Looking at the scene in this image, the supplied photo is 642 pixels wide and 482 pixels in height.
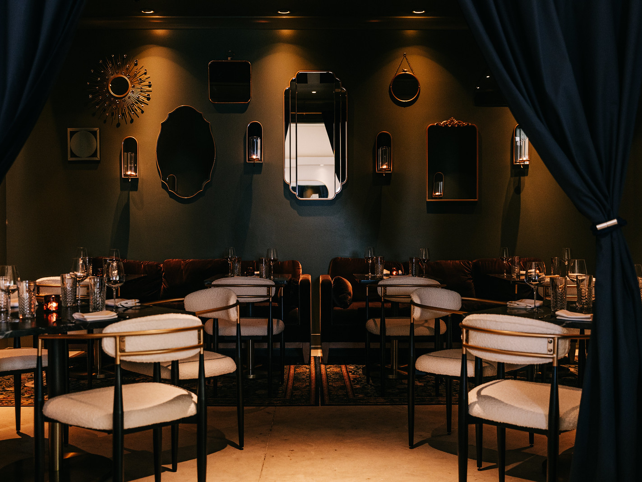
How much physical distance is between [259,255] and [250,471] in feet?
11.7

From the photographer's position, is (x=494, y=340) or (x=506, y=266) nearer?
(x=494, y=340)

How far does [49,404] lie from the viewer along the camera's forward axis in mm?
2247

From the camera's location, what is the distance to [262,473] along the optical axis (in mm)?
2801

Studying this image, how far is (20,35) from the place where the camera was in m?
2.19

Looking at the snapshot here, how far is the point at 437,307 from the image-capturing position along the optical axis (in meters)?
3.13

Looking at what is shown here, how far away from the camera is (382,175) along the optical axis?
6259mm

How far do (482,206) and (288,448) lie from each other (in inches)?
162

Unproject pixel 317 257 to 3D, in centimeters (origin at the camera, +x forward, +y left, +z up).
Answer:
(623, 4, -19)

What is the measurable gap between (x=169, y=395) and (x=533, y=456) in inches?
81.3

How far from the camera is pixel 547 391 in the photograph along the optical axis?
7.71ft

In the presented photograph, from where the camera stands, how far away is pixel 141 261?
20.1 ft

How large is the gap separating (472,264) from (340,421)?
3068 mm

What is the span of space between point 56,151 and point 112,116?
2.51 ft

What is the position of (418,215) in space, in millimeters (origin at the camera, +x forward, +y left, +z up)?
(6273, -1137, 294)

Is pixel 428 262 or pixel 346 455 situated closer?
pixel 346 455

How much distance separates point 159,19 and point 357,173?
2856 millimetres

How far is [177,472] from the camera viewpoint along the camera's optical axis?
111 inches

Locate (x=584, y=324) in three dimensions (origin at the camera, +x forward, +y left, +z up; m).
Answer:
(2.59, -1.26, -0.40)

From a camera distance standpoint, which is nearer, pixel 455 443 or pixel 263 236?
pixel 455 443

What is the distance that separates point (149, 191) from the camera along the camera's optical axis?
6.25 meters

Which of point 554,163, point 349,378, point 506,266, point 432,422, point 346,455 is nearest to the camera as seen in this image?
point 554,163

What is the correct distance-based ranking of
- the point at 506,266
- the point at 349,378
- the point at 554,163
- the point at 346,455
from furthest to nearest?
the point at 506,266 > the point at 349,378 > the point at 346,455 > the point at 554,163
